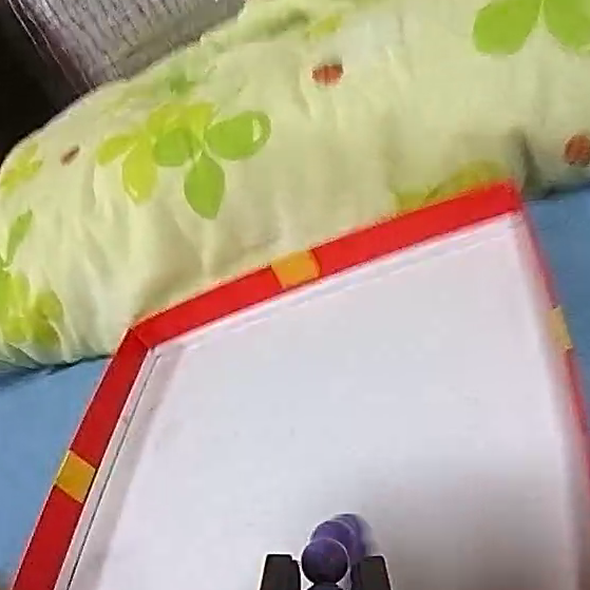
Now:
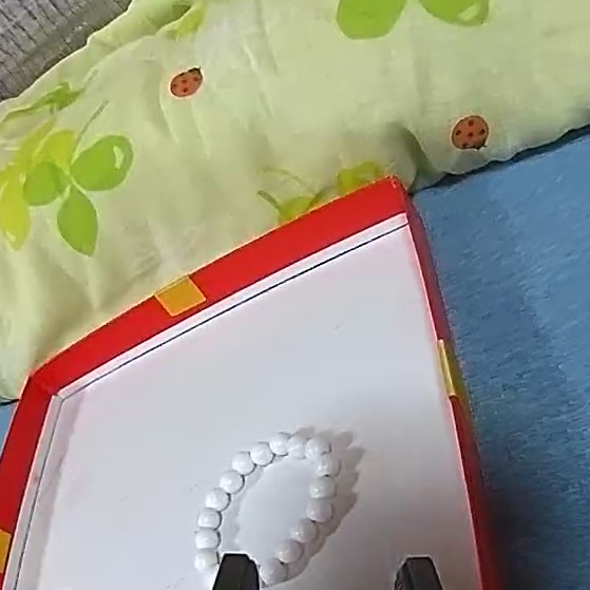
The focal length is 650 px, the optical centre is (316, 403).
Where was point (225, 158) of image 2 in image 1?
[357, 144]
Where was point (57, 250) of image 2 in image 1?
[179, 211]
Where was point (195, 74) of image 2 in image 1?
[337, 67]
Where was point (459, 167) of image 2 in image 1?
[564, 182]
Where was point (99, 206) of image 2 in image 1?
[229, 173]
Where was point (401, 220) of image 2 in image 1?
[512, 221]
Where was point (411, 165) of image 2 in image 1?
[522, 174]
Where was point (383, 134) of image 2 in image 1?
[502, 142]
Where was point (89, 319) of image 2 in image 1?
[197, 282]
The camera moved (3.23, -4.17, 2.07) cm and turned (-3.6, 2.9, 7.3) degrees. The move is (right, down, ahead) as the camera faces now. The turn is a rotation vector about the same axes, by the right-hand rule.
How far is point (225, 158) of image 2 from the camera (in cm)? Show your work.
Match in image 1: (357, 144)
Lens distortion: too large to triangulate
Depth by eye ~ 30.7 cm
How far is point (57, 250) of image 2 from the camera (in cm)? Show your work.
Match in image 1: (179, 211)
Lens distortion: too large to triangulate
Depth by eye ~ 36.1 cm
